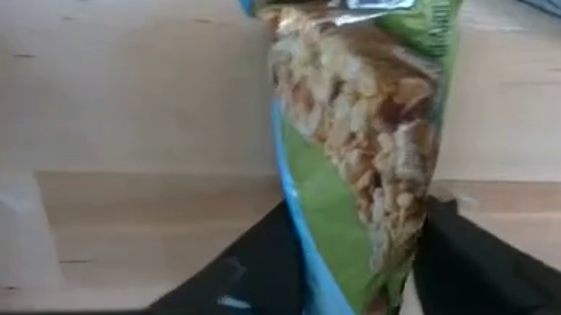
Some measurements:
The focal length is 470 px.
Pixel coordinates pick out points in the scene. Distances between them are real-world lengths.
Q: Distance, point x=334, y=299 to point x=500, y=229?
A: ~5.0 cm
Q: What's the camera's distance to the green granola bar at x=354, y=127?
A: ~7.6 cm
